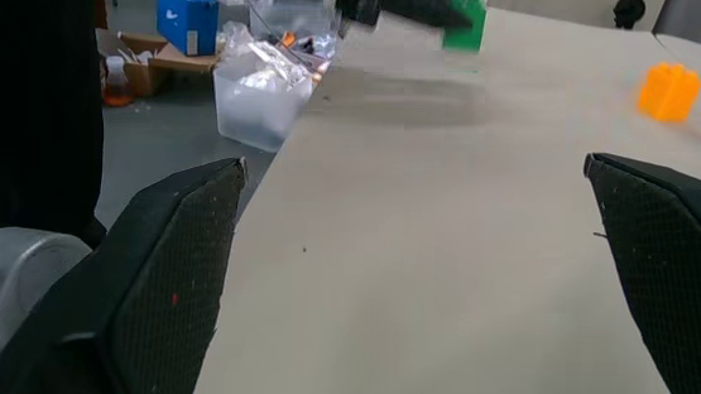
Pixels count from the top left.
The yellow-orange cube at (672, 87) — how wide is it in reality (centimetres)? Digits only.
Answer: 4
